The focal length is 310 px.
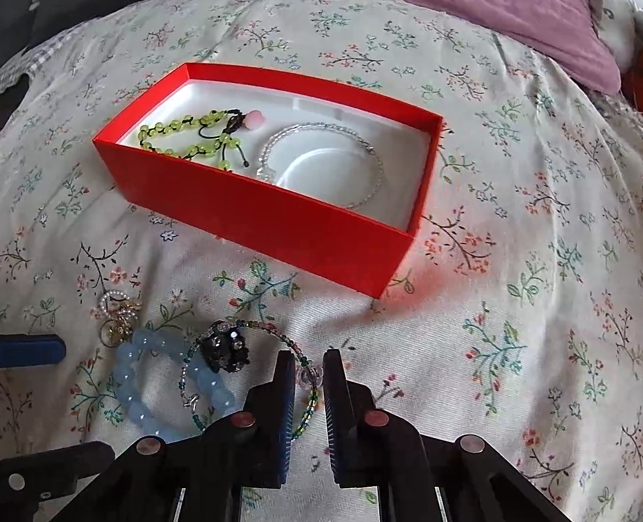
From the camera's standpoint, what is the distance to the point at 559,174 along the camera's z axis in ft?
0.69

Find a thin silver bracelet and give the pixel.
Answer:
(359, 168)

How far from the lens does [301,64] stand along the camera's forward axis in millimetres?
251

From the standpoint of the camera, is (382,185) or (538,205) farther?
(538,205)

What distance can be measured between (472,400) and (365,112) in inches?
6.52

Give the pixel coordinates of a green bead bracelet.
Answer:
(188, 135)

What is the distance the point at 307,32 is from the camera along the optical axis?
26.7 centimetres

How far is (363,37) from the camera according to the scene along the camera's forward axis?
267mm

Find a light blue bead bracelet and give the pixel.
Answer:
[142, 379]

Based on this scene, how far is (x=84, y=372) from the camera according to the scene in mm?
124

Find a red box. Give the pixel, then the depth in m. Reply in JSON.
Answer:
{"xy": [288, 228], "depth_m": 0.132}

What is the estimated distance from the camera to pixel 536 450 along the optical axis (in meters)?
0.11

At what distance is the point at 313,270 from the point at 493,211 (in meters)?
0.13

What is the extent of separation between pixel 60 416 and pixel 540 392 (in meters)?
0.27

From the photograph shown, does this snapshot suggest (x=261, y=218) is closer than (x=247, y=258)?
Yes

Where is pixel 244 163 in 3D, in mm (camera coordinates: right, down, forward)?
(-38, -49, 146)

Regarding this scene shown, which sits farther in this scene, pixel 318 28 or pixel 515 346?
pixel 318 28

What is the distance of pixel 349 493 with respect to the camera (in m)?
0.10

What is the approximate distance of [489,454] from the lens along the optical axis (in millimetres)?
59

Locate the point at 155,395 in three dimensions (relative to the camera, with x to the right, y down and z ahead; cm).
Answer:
(-8.0, 6.4, 12.4)

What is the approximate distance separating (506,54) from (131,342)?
47.0 cm

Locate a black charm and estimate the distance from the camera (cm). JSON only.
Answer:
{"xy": [225, 352], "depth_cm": 13.0}
